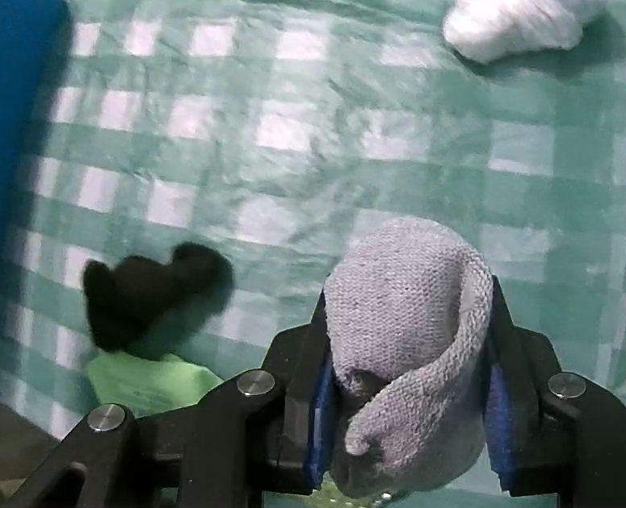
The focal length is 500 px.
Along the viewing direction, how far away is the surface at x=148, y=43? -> About 33.7 cm.
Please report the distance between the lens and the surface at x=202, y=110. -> Approximately 31.3 cm.
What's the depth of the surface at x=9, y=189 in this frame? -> Somewhere near 36.7 cm.
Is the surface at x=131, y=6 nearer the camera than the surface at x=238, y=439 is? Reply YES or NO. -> NO
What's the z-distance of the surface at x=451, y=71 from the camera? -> It's 26.4 cm away.
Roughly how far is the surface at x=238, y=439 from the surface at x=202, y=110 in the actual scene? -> Approximately 27.7 cm.
